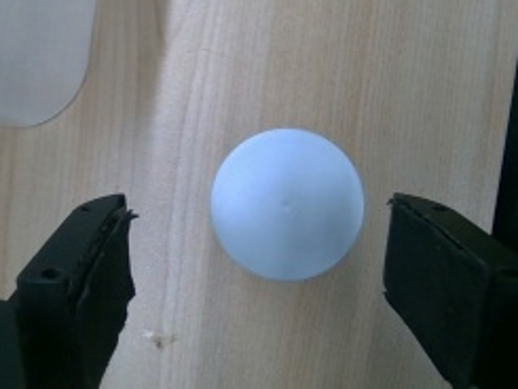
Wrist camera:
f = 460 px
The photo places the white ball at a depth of 5 in.
